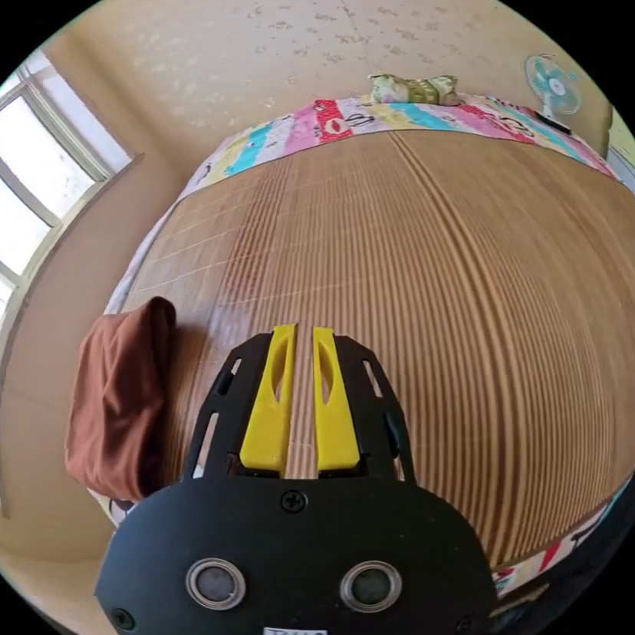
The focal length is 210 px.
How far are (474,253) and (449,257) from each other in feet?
0.15

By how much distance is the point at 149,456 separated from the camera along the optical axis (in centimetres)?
24.7

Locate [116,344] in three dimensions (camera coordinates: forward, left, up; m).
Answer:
(0.269, 0.346, -0.040)

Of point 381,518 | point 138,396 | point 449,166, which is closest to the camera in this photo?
point 381,518

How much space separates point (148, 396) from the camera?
11.11 inches

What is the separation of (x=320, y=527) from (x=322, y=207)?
0.49m

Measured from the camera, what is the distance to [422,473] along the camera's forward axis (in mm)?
187

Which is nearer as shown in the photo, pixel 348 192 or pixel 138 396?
pixel 138 396

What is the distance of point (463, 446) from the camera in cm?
18.6

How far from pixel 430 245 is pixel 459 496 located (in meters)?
0.35

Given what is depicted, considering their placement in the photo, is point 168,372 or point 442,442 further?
point 168,372

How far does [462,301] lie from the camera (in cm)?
26.3

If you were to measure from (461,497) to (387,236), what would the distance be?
0.39m

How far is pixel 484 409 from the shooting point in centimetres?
19.6

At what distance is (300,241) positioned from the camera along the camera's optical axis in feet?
1.34

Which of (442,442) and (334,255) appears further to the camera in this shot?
(334,255)

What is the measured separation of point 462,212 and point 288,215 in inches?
14.22

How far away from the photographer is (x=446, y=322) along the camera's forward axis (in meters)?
0.26

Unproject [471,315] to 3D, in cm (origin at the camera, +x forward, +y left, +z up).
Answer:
(25.0, -20.7, 0.6)

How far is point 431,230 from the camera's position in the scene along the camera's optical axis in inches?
13.01

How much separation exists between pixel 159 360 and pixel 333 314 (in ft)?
1.04

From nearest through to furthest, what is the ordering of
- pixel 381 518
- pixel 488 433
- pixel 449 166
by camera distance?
1. pixel 381 518
2. pixel 488 433
3. pixel 449 166

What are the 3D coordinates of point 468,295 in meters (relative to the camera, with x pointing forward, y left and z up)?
(0.263, -0.214, 0.034)
